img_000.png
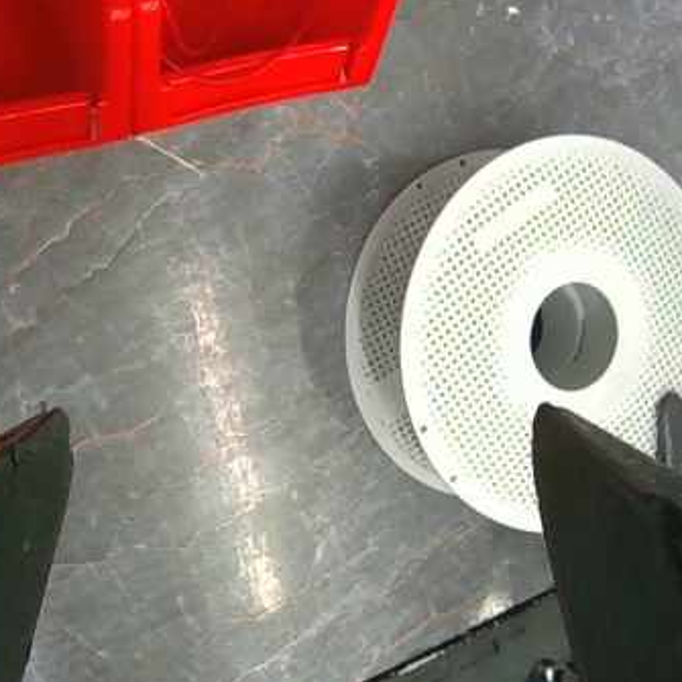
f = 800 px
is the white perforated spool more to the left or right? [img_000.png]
right
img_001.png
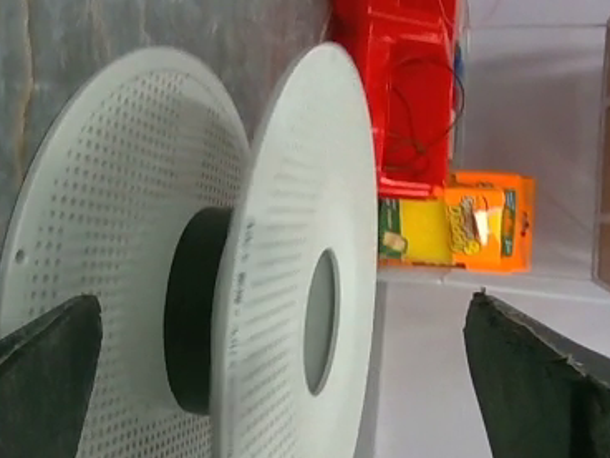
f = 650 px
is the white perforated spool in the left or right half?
left
